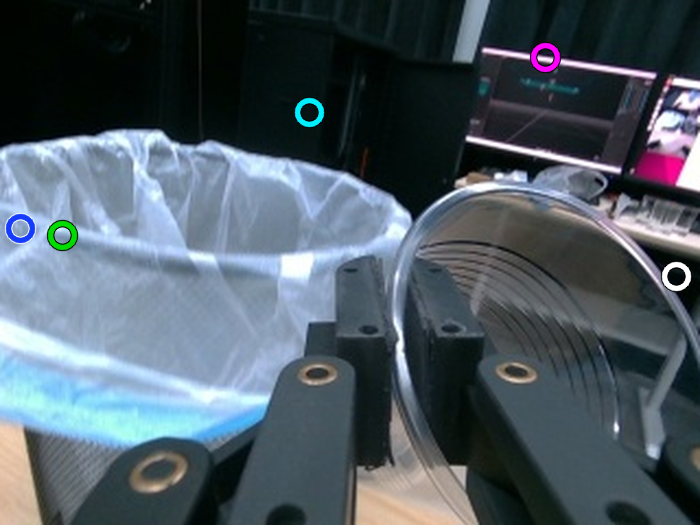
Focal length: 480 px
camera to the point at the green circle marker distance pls roughly 17 centimetres
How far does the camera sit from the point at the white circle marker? roughly 162 centimetres
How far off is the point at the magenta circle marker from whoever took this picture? roughly 162 centimetres
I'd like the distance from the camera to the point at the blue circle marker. roughly 18 centimetres
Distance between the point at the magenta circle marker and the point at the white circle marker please roughly 88 centimetres
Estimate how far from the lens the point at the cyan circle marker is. roughly 160 centimetres
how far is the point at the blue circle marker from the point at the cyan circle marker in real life roughly 150 centimetres
